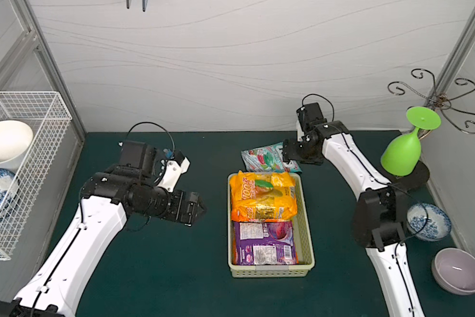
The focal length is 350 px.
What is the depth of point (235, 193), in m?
0.948
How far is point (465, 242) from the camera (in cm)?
103.5
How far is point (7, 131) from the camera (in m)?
0.714
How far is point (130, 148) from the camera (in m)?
0.633
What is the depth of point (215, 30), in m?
0.967
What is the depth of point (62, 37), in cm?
98.4
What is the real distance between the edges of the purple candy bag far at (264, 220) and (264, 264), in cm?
11.7
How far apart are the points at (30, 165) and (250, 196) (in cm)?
52.0
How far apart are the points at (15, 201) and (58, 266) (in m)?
0.240
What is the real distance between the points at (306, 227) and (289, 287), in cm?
15.8
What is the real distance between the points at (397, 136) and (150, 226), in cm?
64.0
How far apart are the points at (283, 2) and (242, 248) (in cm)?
64.2
